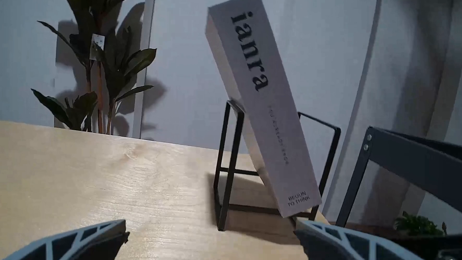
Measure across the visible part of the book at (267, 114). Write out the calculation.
Actual span ≈ 21.9 cm
Endpoints: (227, 1), (302, 210)
Apparent span = √((302 − 227)² + (210 − 1)²) = 222 px
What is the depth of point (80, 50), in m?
1.190
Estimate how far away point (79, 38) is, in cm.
118.8
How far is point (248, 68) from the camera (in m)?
0.227
